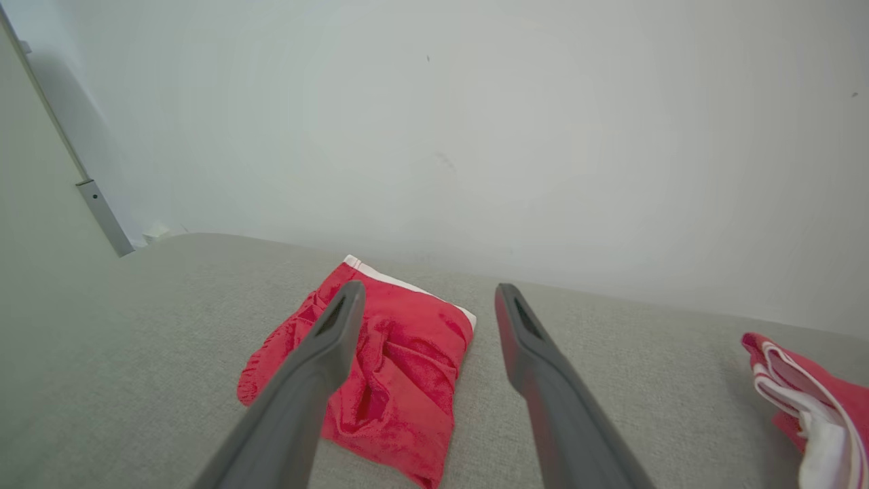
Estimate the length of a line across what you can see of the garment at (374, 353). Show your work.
Physical span ≈ 13.5 cm
Edges: (334, 441), (407, 284)
Span in the image = √((407 − 334)² + (441 − 284)²) = 173 px
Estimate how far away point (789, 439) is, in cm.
20.2
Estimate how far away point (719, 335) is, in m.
0.296
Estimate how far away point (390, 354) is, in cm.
24.9
